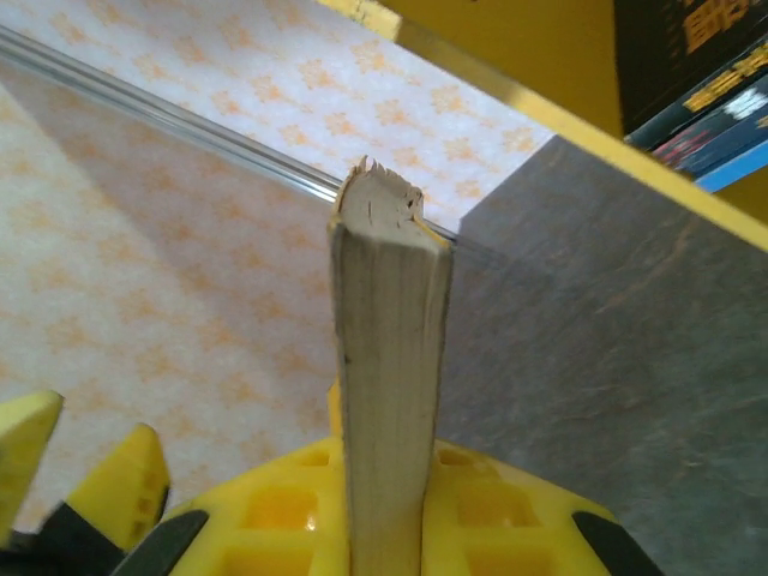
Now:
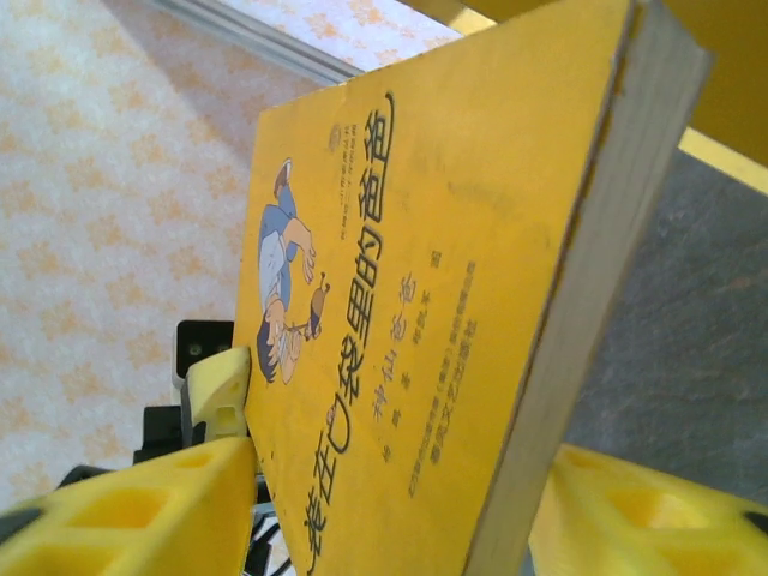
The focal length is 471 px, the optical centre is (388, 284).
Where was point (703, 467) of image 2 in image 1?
[607, 482]
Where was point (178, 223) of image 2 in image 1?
[61, 292]
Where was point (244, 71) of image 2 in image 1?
[146, 144]
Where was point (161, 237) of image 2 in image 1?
[39, 306]
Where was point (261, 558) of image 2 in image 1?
out of view
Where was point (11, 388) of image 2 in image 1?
out of view
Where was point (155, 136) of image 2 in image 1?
[42, 203]
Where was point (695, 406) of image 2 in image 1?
[593, 423]
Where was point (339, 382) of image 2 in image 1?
moved
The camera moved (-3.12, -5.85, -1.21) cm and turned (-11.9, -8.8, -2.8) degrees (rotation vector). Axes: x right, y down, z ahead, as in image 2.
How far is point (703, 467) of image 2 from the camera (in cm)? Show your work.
Same point in image 1: (607, 482)
Lens distortion: small
Corrected for the turn = (607, 482) rotated by (11.9, 8.8, 2.8) degrees = (676, 398)
Shift in y = 398 − 467 = -69 px
Pixels from centre = 398 − 284 = 114 px
Depth = (focal length × move down − pixels from centre × move ahead) ÷ shift = (471 × (-5.85) − 114 × (-1.21)) ÷ (-69) = (-2755.35 − (-137.94)) ÷ (-69) = -2617.41 ÷ (-69) = 37.9 cm
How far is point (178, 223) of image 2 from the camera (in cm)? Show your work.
Same point in image 1: (61, 292)
Lens distortion: small
Corrected for the turn = (61, 292) rotated by (11.9, 8.8, 2.8) degrees = (156, 183)
Shift in y = 183 − 223 = -40 px
Pixels from centre = 183 − 284 = -101 px
Depth = (focal length × move down − pixels from centre × move ahead) ÷ shift = (471 × (-5.85) − (-101) × (-1.21)) ÷ (-40) = (-2755.35 − 122.21) ÷ (-40) = -2877.56 ÷ (-40) = 71.9 cm
